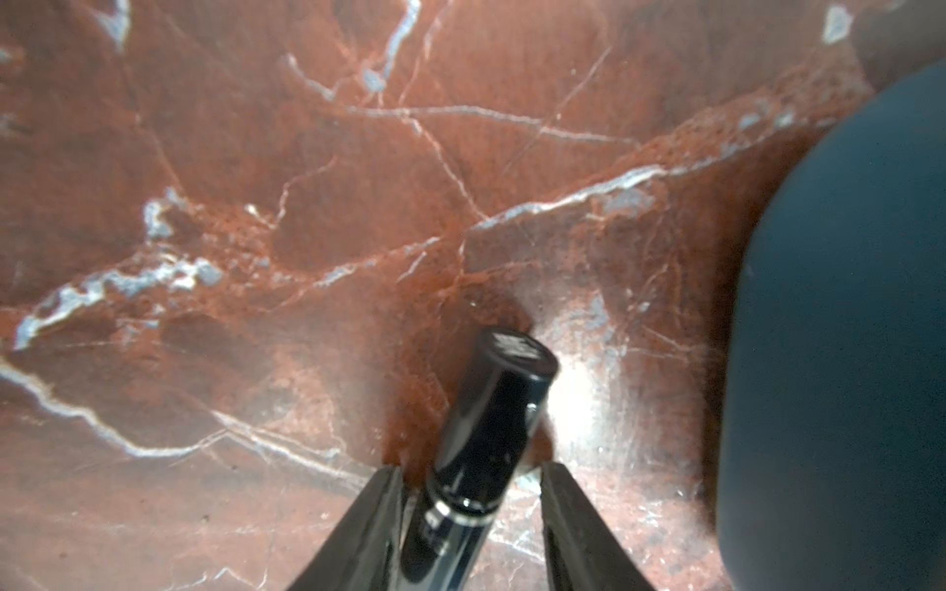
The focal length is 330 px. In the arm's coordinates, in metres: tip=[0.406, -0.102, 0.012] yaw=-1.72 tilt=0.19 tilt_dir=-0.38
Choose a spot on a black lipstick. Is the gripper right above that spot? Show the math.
Black lipstick: pixel (455, 501)
Spot straight below the gripper: (471, 481)
Error right in the image ≈ -0.005 m
Error up in the image ≈ 0.008 m, ignoring height (the point only appears below the landing spot because of the viewpoint)
Image right, in the arm's axes = (cos(yaw), sin(yaw)) = (cos(-1.72), sin(-1.72)) = (-0.149, -0.989)
Image up, in the arm's axes = (-sin(yaw), cos(yaw)) = (0.989, -0.149)
Move = error right × image right + error up × image up = -0.005 × (-0.149, -0.989) + 0.008 × (0.989, -0.149) = (0.009, 0.004) m
Target = tip + move = (0.406, -0.102) + (0.009, 0.004) = (0.415, -0.098) m
Length of the move = √(0.009² + 0.004²) = 0.010 m
Lined up (within 0.02 m)? 0.010 < 0.02, so yes
